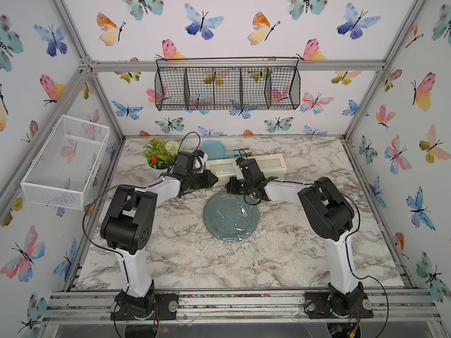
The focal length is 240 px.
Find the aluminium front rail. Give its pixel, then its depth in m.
(56, 306), 0.765 m
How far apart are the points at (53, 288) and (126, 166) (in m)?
0.526
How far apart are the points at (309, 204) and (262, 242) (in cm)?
38.7
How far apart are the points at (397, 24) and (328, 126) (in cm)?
49.9
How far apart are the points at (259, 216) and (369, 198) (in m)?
0.498
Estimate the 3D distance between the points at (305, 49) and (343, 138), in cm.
55.1
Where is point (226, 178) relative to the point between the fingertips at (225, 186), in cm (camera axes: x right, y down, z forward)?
0.2, -3.7, -3.8
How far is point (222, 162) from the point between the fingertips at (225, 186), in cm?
10.7
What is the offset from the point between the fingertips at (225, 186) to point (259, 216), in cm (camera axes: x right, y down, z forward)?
13.5, 11.0, -6.8
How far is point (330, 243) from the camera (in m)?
0.584
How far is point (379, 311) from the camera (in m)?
0.741
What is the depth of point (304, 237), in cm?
90.2
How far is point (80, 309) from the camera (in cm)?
76.4
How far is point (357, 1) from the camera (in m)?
0.804
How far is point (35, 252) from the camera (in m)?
0.725
